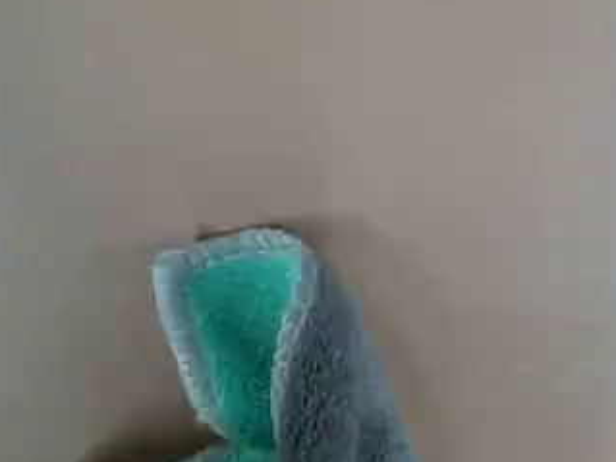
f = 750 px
The spot at pixel <97, 273> sits 6.4 inches from the camera.
The spot at pixel <609, 167> is at a depth of 5.8 inches.
Measured from the camera, the spot at pixel <53, 138> is 6.0 inches away.
The depth of the spot at pixel <462, 115> is 5.8 inches.
The segment joining the spot at pixel <609, 167> and the spot at pixel <31, 316> has a length of 4.9 inches.
Going straight from the spot at pixel <97, 273> to the spot at pixel <252, 312> covers 1.4 inches.
